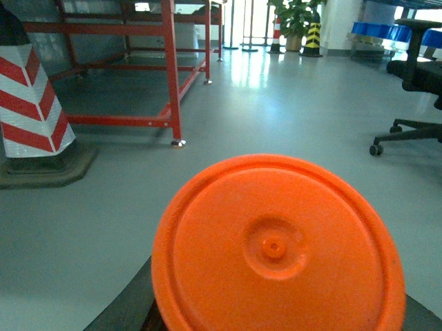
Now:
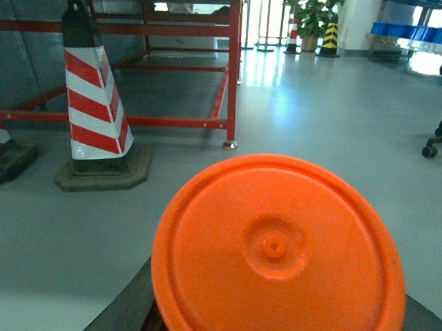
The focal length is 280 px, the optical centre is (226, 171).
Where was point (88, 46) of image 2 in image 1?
[11, 45]
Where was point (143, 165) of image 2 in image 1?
[82, 163]
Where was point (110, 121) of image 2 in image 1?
[41, 119]
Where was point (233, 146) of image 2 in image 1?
[180, 144]
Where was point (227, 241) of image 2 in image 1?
moved
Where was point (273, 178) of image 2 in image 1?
moved
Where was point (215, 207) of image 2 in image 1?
moved
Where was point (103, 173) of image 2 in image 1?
[38, 171]
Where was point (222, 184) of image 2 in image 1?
moved
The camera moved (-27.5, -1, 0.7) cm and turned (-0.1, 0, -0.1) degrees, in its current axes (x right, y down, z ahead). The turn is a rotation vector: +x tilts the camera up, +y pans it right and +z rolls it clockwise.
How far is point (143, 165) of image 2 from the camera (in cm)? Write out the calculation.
Same point in image 1: (82, 163)
Lens distortion: small
Corrected for the turn = (82, 163) rotated by (0.1, 0, 0.1) degrees = (82, 162)
Shift in x = 82 − 143 = -61 px
Pixels from centre = 82 − 226 = -144 px
Depth = (focal length × move right − pixels from centre × move ahead) ÷ shift = (280 × (-27.5) − (-144) × 0.7) ÷ (-61) = (-7700 − (-100.8)) ÷ (-61) = -7599.2 ÷ (-61) = 124.6 cm
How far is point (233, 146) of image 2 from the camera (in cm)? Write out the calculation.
Same point in image 1: (180, 144)
Lens distortion: small
Corrected for the turn = (180, 144) rotated by (0.1, 0, 0.1) degrees = (180, 143)
Shift in x = 180 − 233 = -53 px
Pixels from centre = 180 − 226 = -46 px
Depth = (focal length × move right − pixels from centre × move ahead) ÷ shift = (280 × (-27.5) − (-46) × 0.7) ÷ (-53) = (-7700 − (-32.2)) ÷ (-53) = -7667.8 ÷ (-53) = 144.7 cm
